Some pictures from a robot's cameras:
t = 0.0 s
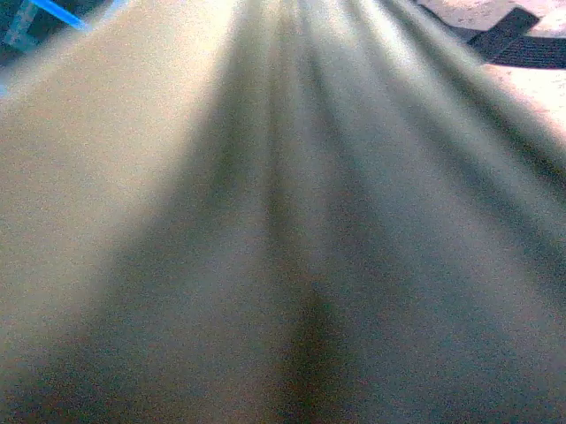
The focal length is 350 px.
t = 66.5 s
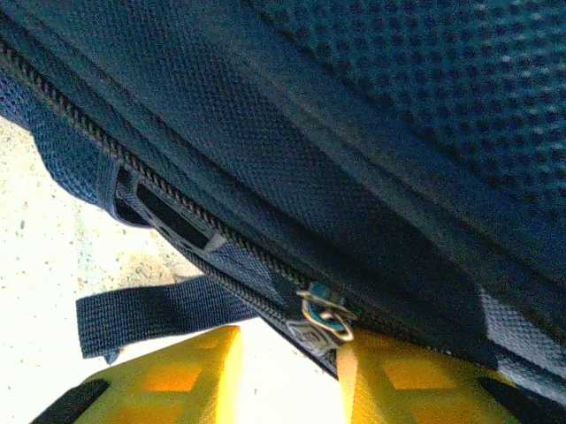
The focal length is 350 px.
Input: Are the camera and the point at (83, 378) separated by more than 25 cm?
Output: no
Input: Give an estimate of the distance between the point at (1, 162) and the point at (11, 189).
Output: 2.0 cm
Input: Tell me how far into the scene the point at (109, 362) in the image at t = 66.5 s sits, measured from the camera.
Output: 17.1 cm from the camera.
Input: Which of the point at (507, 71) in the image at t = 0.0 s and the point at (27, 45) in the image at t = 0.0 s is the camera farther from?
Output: The point at (27, 45) in the image at t = 0.0 s is farther.
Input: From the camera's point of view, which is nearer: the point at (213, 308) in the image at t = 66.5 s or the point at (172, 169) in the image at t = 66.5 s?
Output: Pretty sure it's the point at (172, 169) in the image at t = 66.5 s.
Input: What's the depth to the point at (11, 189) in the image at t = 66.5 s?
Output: 20.4 cm.
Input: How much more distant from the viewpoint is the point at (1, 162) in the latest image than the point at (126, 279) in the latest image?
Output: by 3.4 cm
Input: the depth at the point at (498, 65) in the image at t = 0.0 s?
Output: The camera is 28.1 cm from the point at (498, 65) in the image at t = 0.0 s.
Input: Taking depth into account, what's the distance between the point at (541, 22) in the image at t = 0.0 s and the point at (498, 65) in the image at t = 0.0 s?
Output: The distance is about 3.9 cm.
